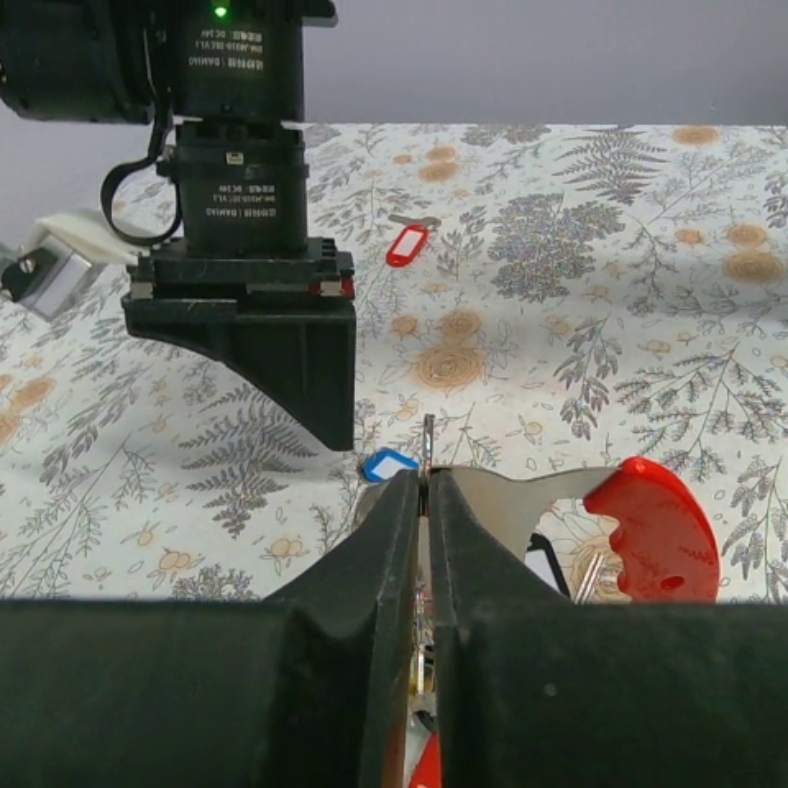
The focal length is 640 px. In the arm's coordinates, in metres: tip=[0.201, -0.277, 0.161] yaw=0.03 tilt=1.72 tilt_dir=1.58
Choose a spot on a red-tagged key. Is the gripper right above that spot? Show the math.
Red-tagged key: at (412, 237)
Going straight down, the gripper lands at: (480, 735)
Offset right in the image: about -0.034 m
Offset up in the image: about 0.375 m
Image right, in the arm's axes = (cos(yaw), sin(yaw)) = (cos(0.03), sin(0.03)) = (1.000, 0.030)
Image up, in the arm's axes = (-sin(yaw), cos(yaw)) = (-0.030, 1.000)
Move = offset right * image right + offset up * image up = -0.034 * (1.000, 0.030) + 0.375 * (-0.030, 1.000) = (-0.045, 0.374) m
Goal = tip + move = (0.201, -0.277) + (-0.045, 0.374) = (0.156, 0.097) m
Distance to move = sqrt((-0.045)^2 + 0.374^2) = 0.377 m
Lined up (within 0.02 m)? 0.377 >= 0.02, so no
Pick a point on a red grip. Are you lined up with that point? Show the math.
Red grip: at (665, 542)
Going straight down, the gripper lands at: (480, 735)
Offset right in the image: about 0.061 m
Offset up in the image: about 0.006 m
Image right, in the arm's axes = (cos(yaw), sin(yaw)) = (cos(0.03), sin(0.03)) = (1.000, 0.030)
Image up, in the arm's axes = (-sin(yaw), cos(yaw)) = (-0.030, 1.000)
Move = offset right * image right + offset up * image up = 0.061 * (1.000, 0.030) + 0.006 * (-0.030, 1.000) = (0.061, 0.008) m
Goal = tip + move = (0.201, -0.277) + (0.061, 0.008) = (0.262, -0.269) m
Distance to move = sqrt(0.061^2 + 0.008^2) = 0.062 m
Lined up (within 0.02 m)? 0.062 >= 0.02, so no
